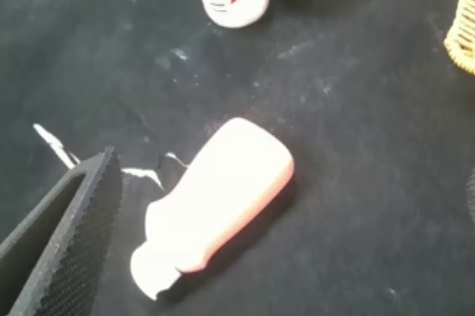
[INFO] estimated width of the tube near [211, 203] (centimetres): 4.6
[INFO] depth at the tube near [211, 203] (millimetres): 277
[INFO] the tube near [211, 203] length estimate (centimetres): 11.6
